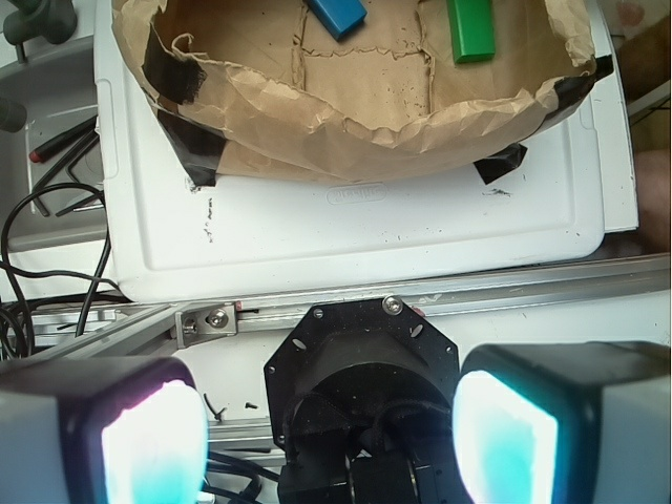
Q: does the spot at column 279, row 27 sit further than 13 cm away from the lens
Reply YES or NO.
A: YES
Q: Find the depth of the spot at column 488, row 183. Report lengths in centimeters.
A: Roughly 29.4 cm
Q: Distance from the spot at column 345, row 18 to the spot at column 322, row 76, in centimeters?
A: Roughly 5.0 cm
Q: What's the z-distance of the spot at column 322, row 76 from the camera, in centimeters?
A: Roughly 28.8 cm
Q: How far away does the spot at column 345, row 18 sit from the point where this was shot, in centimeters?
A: Roughly 27.6 cm
